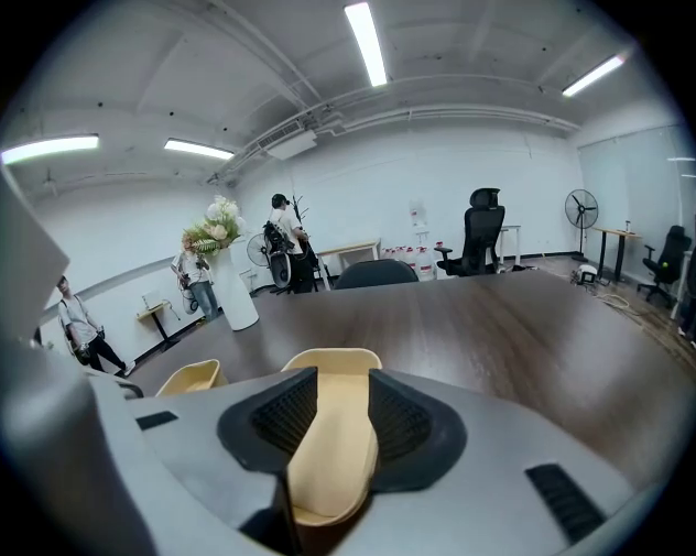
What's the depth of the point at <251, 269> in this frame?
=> Around 152.8 in.
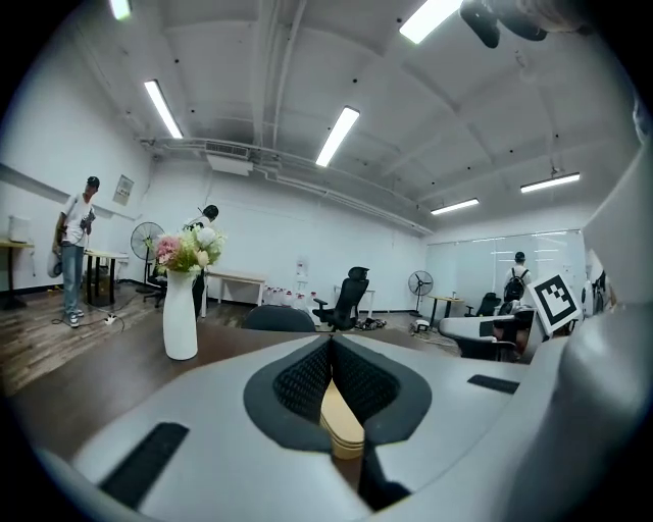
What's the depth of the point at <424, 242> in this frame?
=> Around 182.5 in.
